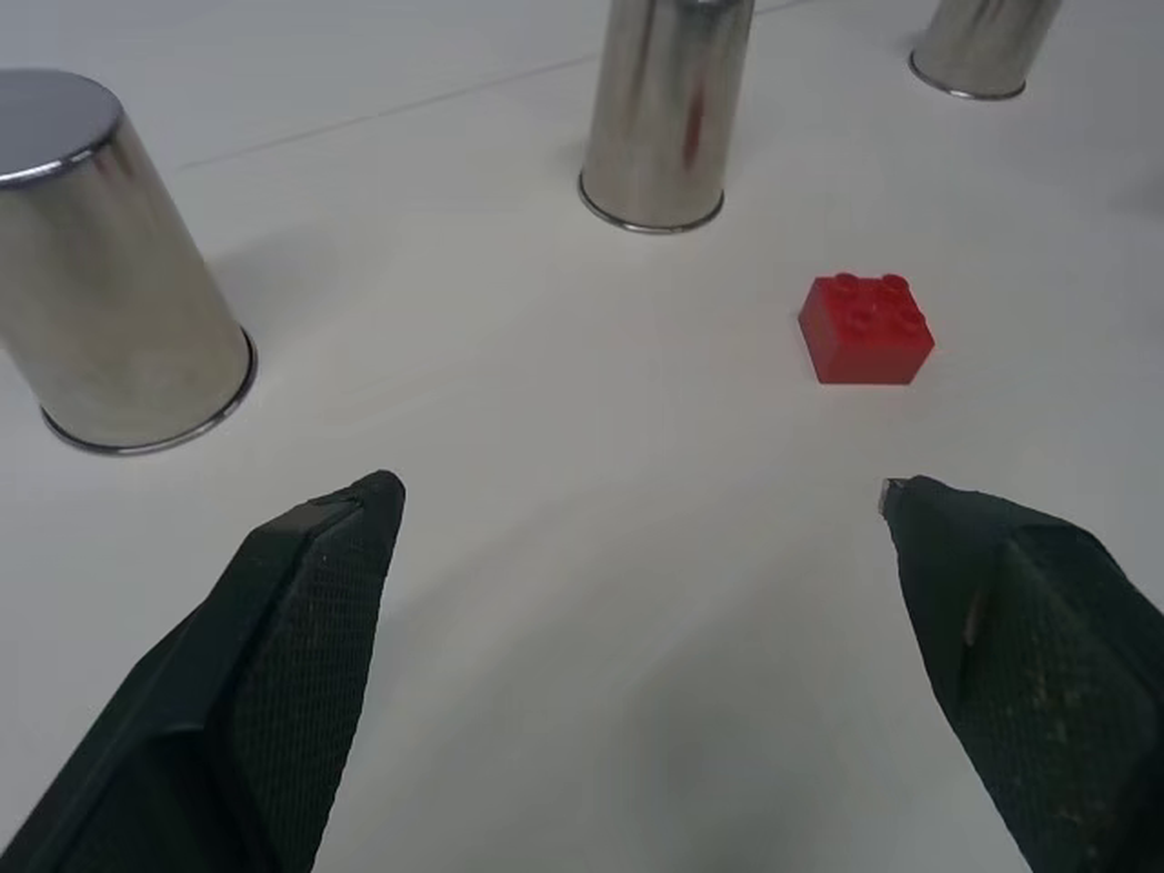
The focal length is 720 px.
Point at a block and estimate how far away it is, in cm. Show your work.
Pixel: (866, 326)
Edge pixels: (801, 329), (928, 329)
Apparent span = 928 − 801 = 127 px
Real span ≈ 3.9 cm
Depth = focal length × real span / apparent span = 720 × 3.9 / 127 = 22.1 cm
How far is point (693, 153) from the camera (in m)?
0.252
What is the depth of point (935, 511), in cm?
8.6
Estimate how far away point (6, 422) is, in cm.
20.3
